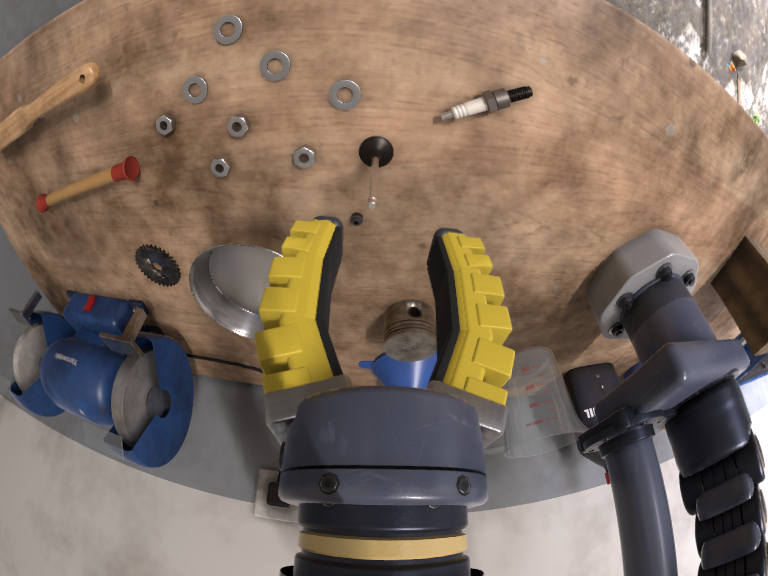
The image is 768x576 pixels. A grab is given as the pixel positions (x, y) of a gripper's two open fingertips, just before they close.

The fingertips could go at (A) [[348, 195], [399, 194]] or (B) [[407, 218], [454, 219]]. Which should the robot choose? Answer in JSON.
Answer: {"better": "A", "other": "misses"}

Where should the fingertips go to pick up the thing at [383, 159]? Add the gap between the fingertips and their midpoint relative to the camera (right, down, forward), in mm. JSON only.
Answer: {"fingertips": [[353, 180], [393, 183]], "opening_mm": 26, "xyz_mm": [-7, -69, 198]}

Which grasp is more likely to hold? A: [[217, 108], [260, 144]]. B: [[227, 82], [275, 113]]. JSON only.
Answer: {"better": "A", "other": "misses"}

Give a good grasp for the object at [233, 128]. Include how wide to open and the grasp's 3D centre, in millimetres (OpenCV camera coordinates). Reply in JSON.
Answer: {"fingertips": [[226, 106], [255, 142]], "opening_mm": 40, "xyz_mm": [-114, -131, 212]}

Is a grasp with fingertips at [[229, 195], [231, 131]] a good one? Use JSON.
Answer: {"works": false, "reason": "blocked"}

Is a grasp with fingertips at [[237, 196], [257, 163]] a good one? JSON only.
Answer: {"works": false, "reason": "misses"}

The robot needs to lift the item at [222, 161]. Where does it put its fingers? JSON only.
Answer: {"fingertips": [[207, 149], [239, 180]]}

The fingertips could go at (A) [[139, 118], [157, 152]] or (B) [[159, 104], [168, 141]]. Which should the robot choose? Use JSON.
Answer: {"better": "B", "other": "misses"}

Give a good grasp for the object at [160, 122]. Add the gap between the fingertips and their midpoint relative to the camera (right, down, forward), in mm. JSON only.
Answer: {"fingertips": [[158, 104], [177, 141]], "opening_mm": 39, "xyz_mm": [-185, -142, 201]}

